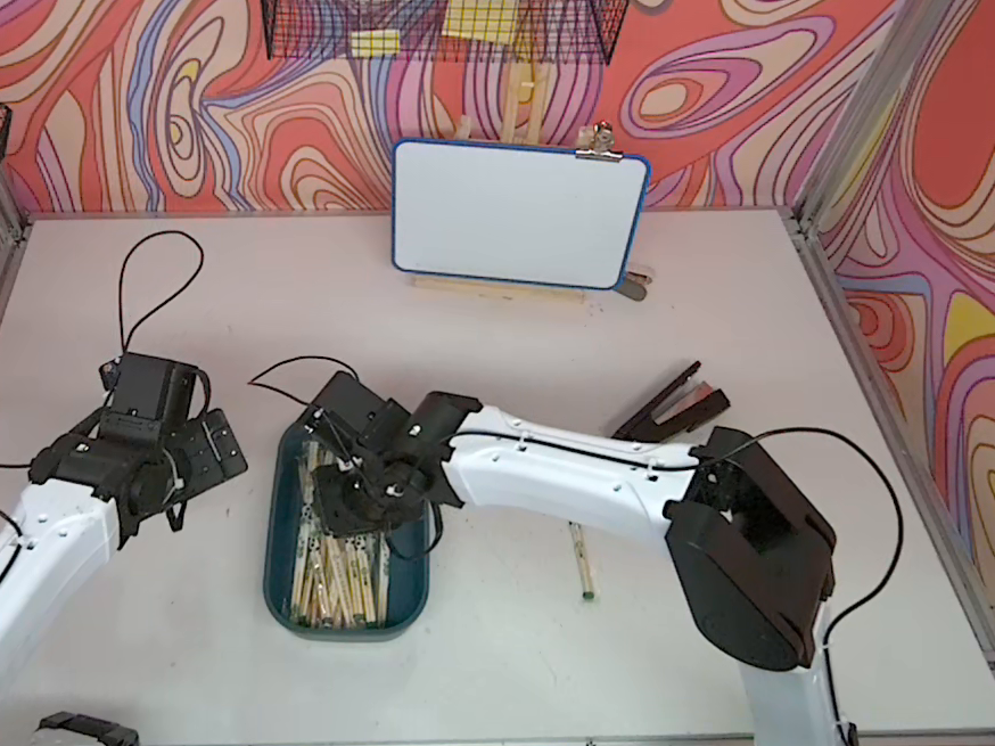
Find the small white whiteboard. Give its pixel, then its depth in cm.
(533, 213), 99.9 cm
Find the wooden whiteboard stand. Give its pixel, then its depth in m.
(523, 105), 0.936 m
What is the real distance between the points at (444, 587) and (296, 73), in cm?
66.1
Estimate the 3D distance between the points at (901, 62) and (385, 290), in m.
0.71
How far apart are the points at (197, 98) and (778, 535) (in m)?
0.88
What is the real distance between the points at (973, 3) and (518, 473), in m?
0.81
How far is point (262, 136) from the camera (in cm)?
116.9
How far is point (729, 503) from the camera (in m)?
0.56
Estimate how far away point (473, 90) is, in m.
1.11
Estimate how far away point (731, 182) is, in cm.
124.5
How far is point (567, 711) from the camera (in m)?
0.82
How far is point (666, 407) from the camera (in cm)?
100.2
